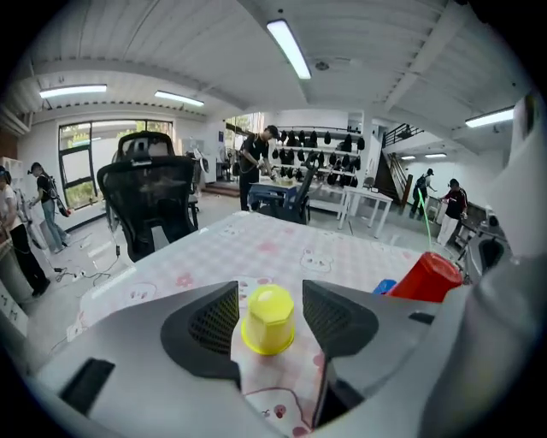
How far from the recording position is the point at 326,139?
7.711 feet

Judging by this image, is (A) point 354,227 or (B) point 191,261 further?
(A) point 354,227

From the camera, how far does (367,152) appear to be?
236.5 cm

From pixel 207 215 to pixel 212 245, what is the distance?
2454mm

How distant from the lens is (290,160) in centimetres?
288.0

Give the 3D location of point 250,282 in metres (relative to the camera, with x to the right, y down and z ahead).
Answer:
(-0.040, 0.120, 0.229)

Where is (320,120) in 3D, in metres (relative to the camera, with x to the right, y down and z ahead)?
(2.783, -5.765, 6.159)

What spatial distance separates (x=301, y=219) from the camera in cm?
136.9

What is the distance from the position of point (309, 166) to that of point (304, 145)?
78.59 inches

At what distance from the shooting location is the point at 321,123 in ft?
20.493

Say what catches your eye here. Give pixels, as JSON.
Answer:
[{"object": "lone yellow cup", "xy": [269, 321]}]

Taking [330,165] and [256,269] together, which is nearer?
[256,269]

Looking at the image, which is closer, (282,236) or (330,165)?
(282,236)

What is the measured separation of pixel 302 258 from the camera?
30.3 centimetres

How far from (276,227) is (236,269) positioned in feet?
0.724

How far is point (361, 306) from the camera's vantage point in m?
0.054

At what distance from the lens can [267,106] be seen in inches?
121.28

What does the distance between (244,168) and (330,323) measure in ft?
8.061
